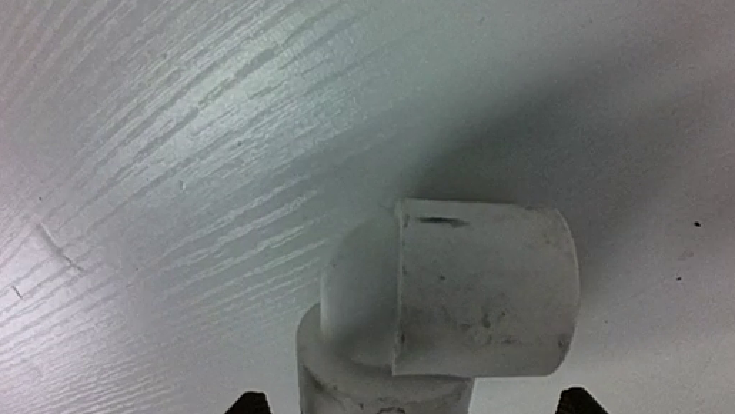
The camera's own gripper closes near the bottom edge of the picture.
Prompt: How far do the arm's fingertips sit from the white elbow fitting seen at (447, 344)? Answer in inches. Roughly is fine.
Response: 1 in

